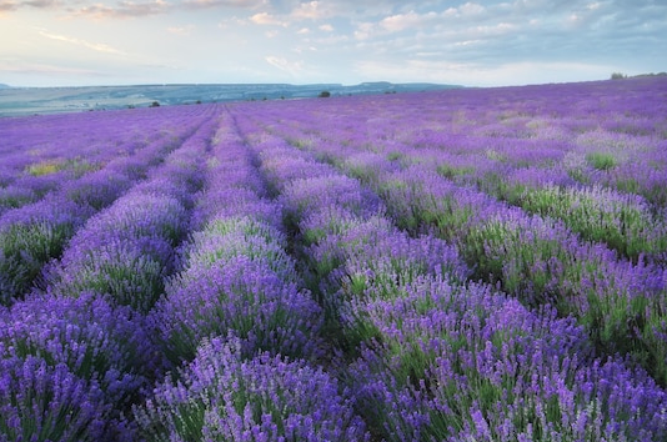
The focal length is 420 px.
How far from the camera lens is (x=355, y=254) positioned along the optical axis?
318cm

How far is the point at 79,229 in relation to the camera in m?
4.24

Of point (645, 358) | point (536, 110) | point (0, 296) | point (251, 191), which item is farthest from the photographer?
point (536, 110)

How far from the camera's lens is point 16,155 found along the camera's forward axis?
12026 millimetres

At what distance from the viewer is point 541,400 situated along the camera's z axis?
4.53 ft

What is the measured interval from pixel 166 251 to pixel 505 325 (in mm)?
2835

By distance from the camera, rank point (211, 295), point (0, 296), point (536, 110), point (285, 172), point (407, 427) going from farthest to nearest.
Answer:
point (536, 110) → point (285, 172) → point (0, 296) → point (211, 295) → point (407, 427)

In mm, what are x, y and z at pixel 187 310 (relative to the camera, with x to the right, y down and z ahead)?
(-799, 490, 2278)

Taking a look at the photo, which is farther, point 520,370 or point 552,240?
point 552,240

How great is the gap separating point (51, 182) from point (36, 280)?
4.68 m

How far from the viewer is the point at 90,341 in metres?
1.93

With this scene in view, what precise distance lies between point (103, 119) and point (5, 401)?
118ft

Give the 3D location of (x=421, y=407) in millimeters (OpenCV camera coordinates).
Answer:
(333, 707, 1585)

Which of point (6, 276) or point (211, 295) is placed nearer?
point (211, 295)

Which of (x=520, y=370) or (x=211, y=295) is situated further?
(x=211, y=295)

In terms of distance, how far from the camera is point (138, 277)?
9.47ft

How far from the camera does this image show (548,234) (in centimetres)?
302

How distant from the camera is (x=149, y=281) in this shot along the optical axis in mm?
2988

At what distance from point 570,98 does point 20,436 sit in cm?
2367

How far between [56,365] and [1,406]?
0.22m

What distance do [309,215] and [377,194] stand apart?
136 centimetres

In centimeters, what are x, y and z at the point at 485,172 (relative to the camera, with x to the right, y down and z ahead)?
(212, -67, 584)

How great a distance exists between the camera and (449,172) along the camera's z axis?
20.9ft
